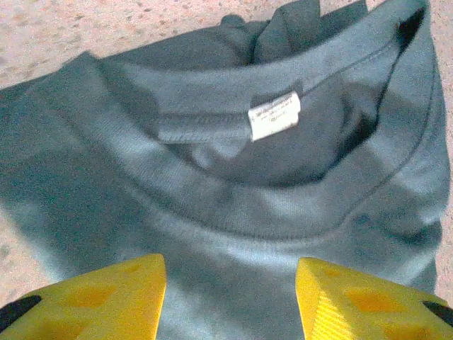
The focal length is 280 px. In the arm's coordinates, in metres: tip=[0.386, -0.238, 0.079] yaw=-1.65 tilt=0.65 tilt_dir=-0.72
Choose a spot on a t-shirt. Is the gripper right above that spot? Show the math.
T-shirt: at (236, 149)
Going straight down, the gripper lands at: (196, 245)
Offset right in the image ≈ 0.020 m
Offset up in the image ≈ 0.047 m
Image right, in the arm's axes = (cos(yaw), sin(yaw)) = (cos(-1.65), sin(-1.65)) = (-0.079, -0.997)
Image up, in the arm's axes = (-sin(yaw), cos(yaw)) = (0.997, -0.079)
Move = offset right × image right + offset up × image up = 0.020 × (-0.079, -0.997) + 0.047 × (0.997, -0.079) = (0.045, -0.024) m
New position = tip + move = (0.386, -0.238) + (0.045, -0.024) = (0.431, -0.262) m
Distance to move = √(0.045² + (-0.024)²) = 0.051 m
Lined up (within 0.02 m)? 0.051 ≥ 0.02, so no
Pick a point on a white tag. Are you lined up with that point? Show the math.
White tag: at (272, 117)
Going straight down, the gripper lands at: (196, 245)
Offset right in the image ≈ 0.033 m
Offset up in the image ≈ 0.061 m
Image right, in the arm's axes = (cos(yaw), sin(yaw)) = (cos(-1.65), sin(-1.65)) = (-0.079, -0.997)
Image up, in the arm's axes = (-sin(yaw), cos(yaw)) = (0.997, -0.079)
Move = offset right × image right + offset up × image up = 0.033 × (-0.079, -0.997) + 0.061 × (0.997, -0.079) = (0.058, -0.038) m
New position = tip + move = (0.386, -0.238) + (0.058, -0.038) = (0.444, -0.276) m
Distance to move = √(0.058² + (-0.038)²) = 0.069 m
Lined up (within 0.02 m)? 0.069 ≥ 0.02, so no
